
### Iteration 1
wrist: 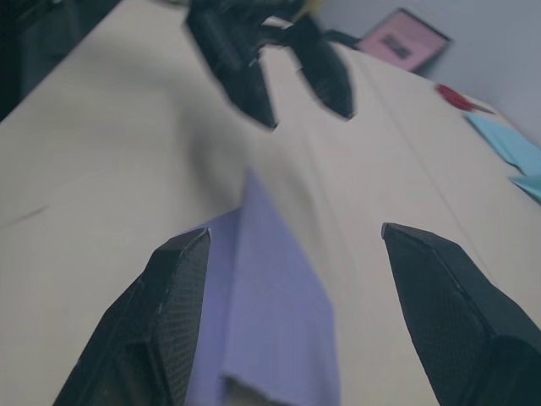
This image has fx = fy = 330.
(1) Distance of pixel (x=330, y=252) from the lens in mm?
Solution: Roughly 250 millimetres.
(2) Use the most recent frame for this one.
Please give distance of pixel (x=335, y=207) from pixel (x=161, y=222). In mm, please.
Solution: Roughly 151 millimetres.

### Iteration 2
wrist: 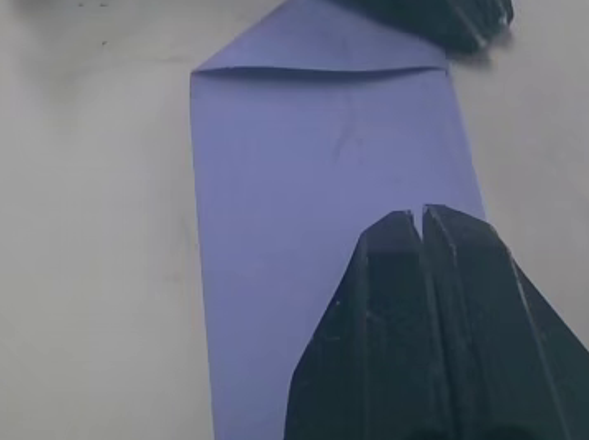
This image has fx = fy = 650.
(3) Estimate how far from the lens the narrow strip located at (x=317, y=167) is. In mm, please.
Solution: Roughly 110 millimetres.
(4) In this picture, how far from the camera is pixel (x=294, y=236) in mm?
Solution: Roughly 106 millimetres.
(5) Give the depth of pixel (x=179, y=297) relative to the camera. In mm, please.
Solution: Roughly 106 millimetres.
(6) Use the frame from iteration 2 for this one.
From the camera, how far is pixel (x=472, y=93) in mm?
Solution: Roughly 120 millimetres.
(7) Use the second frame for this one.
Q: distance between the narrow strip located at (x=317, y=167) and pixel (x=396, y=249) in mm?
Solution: Roughly 35 millimetres.
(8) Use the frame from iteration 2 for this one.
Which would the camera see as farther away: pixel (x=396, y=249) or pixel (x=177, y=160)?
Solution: Pixel (x=177, y=160).
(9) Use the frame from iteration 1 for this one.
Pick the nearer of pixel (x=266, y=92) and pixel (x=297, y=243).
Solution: Pixel (x=266, y=92).
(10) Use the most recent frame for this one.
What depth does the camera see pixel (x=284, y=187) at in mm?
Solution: Roughly 110 millimetres.
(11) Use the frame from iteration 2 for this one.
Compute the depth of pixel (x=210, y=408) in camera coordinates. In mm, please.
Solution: Roughly 98 millimetres.
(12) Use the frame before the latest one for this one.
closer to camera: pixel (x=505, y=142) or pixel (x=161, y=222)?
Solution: Pixel (x=161, y=222).
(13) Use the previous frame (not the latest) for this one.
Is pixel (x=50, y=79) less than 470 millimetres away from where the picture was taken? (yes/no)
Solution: Yes.
